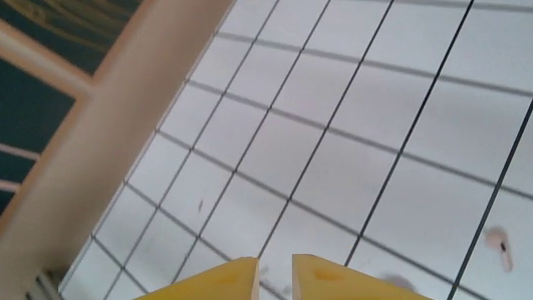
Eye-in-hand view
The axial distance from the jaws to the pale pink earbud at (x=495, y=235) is 20.7 cm.
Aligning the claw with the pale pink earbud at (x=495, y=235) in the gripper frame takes 20.3 cm to the right and 17.0 cm down.
